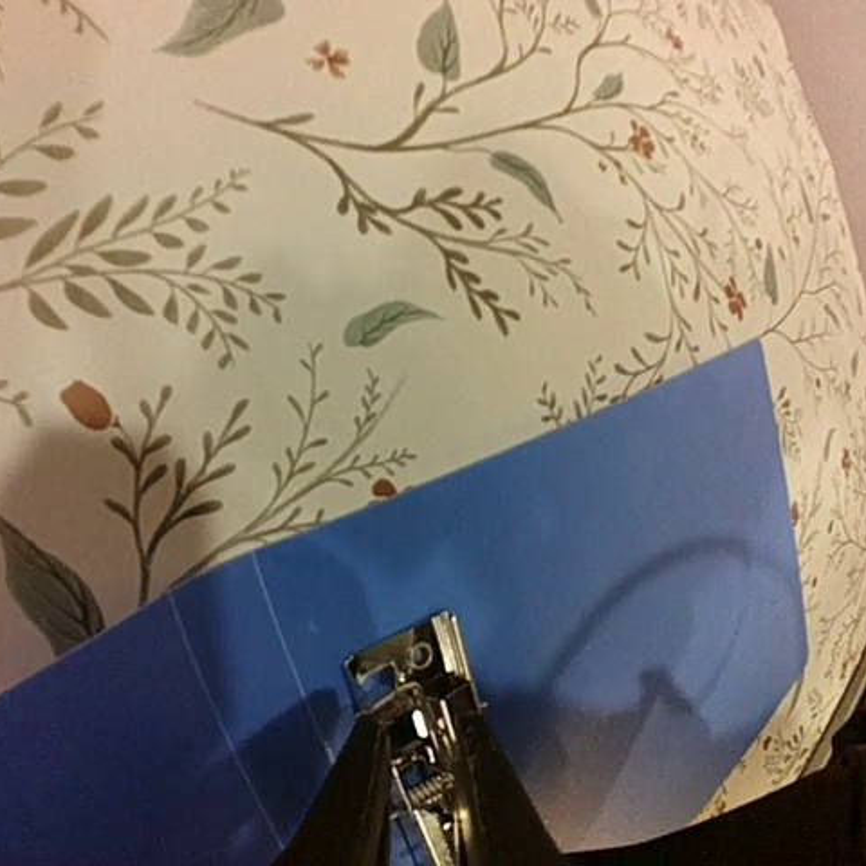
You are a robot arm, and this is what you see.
Along the horizontal axis, is the end effector left of the blue cover at (612, 560)?
Options: Yes | No
Answer:
Yes
Going by the image alone, is the blue cover at (612, 560) on the right or the left of the metal clip at (412, 681)?
Options: right | left
Answer:
right
fingertips short of the blue cover at (612, 560) after moving the gripper 3 cm forward?
Options: No | Yes
Answer:
Yes
